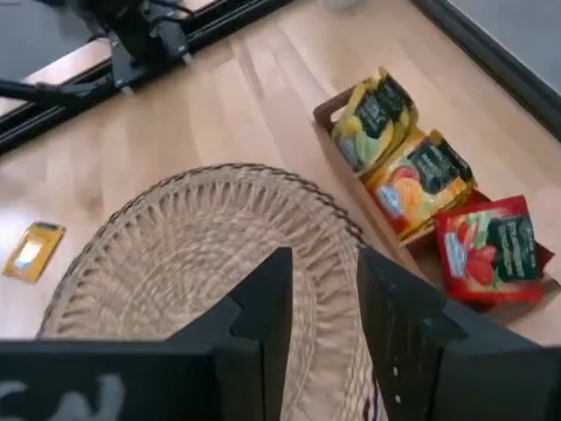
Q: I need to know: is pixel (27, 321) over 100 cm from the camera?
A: No.
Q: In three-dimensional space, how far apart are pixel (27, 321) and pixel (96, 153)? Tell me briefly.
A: 24 cm
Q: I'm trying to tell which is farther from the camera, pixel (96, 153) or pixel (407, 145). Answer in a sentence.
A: Pixel (96, 153) is farther.
